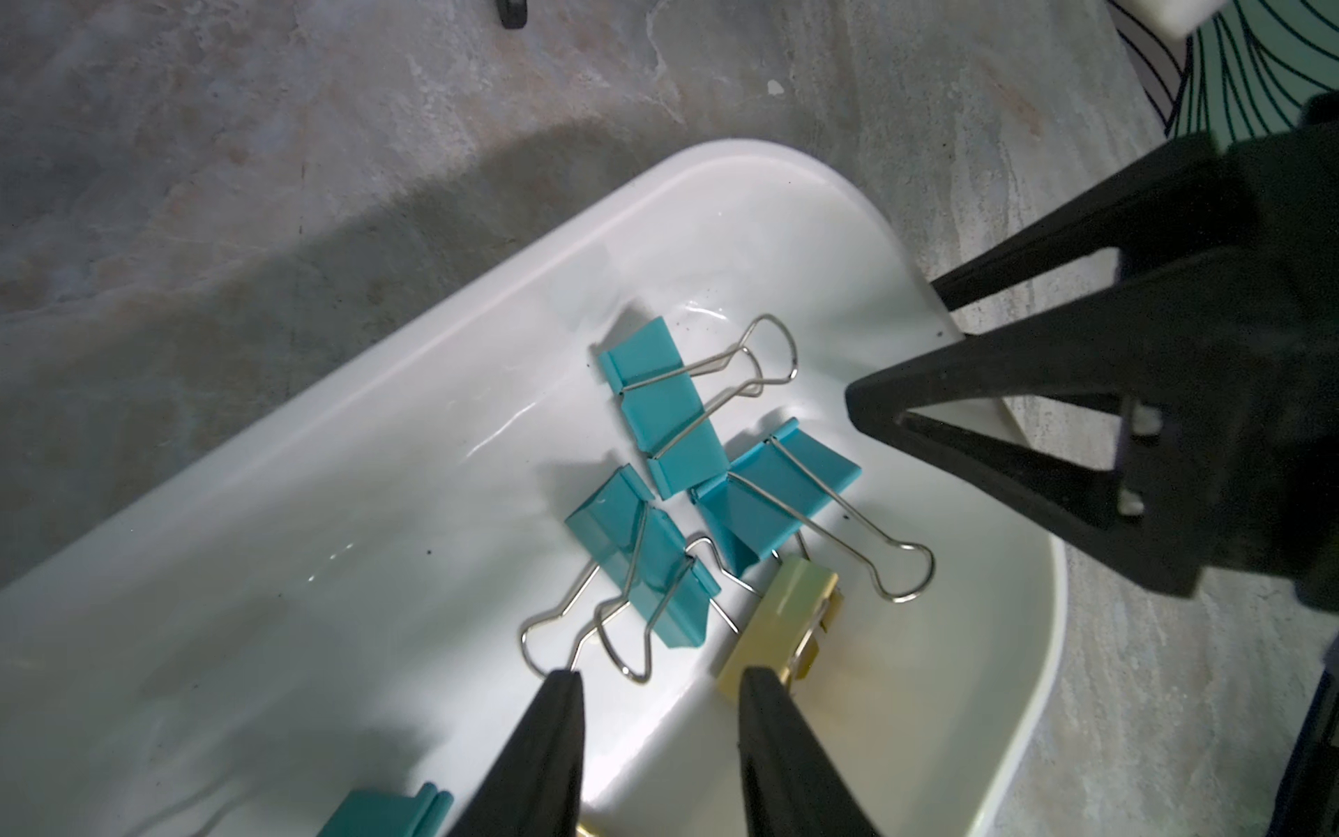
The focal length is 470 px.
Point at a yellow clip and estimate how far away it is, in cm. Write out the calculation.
Position in the image: (802, 600)
Edge pixels: (751, 619), (815, 656)
Span in pixels = √((815 - 751)² + (656 - 619)²) = 74 px
Real span ≈ 2.4 cm
Depth = focal length · real span / span in pixels = 470 · 2.4 / 74 = 15.2 cm
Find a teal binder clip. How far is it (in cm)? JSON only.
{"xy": [644, 367], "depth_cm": 15.0}
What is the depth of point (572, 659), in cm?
14.4
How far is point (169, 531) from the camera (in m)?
0.07
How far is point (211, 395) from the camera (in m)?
0.13
